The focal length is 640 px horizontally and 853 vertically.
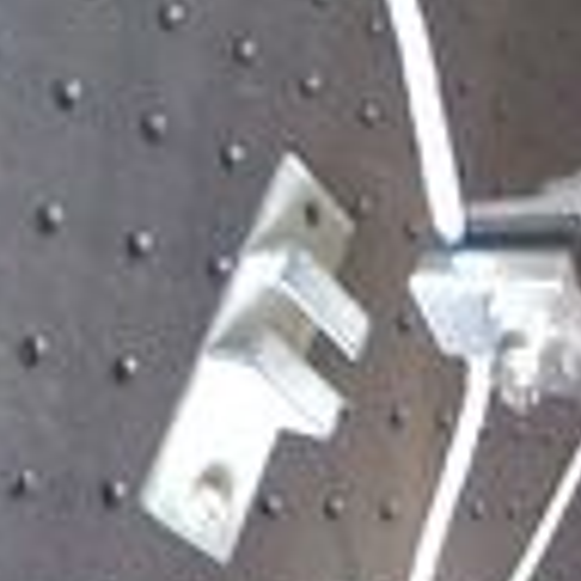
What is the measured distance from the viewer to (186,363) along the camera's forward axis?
6.87 inches

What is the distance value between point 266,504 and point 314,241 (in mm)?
62

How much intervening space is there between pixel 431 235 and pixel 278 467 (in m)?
0.09

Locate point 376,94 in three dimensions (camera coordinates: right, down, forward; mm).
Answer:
(30, -51, 218)

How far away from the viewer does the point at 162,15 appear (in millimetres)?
174

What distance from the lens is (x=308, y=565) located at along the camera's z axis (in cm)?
19.6

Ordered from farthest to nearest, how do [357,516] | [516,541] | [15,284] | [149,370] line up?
[516,541]
[357,516]
[149,370]
[15,284]

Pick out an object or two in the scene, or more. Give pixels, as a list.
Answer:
- cable [425, 100]

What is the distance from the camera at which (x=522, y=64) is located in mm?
271

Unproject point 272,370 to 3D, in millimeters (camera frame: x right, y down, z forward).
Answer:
(-4, 15, 157)

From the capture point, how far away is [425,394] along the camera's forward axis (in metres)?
0.23

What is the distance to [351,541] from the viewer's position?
20.7cm

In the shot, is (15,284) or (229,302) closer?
(15,284)

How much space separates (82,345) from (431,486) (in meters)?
0.13

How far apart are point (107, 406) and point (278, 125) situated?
8.2cm

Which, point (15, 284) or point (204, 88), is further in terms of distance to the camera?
point (204, 88)

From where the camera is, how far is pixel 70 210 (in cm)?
15.7

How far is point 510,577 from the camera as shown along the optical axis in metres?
0.26
